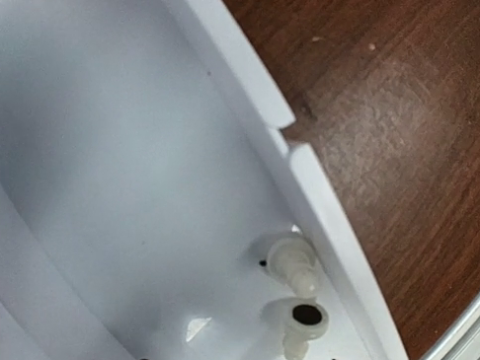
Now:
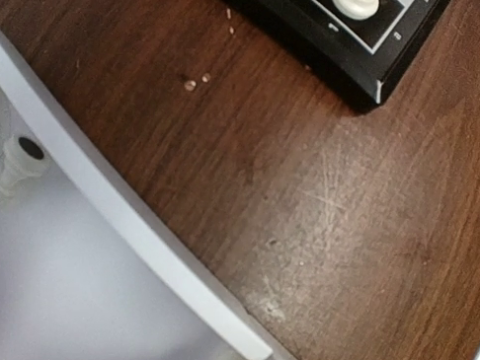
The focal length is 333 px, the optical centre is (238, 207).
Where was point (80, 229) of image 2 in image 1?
out of view
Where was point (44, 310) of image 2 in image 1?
[61, 71]
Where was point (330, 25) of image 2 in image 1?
out of view
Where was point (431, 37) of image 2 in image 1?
out of view
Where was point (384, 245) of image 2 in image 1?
[431, 83]
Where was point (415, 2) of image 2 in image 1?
out of view
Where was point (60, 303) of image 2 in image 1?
[80, 63]
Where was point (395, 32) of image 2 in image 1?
out of view
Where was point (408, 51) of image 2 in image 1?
out of view
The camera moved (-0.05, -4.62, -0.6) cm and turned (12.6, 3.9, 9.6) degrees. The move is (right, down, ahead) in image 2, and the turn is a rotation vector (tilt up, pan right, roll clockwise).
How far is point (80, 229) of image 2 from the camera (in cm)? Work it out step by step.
Same point in image 1: out of view, so can't triangulate
Depth by eye ≈ 9.6 cm
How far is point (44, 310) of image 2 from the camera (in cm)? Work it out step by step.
Same point in image 1: (61, 71)
Lens distortion: too large to triangulate
Depth by eye ≈ 9.4 cm
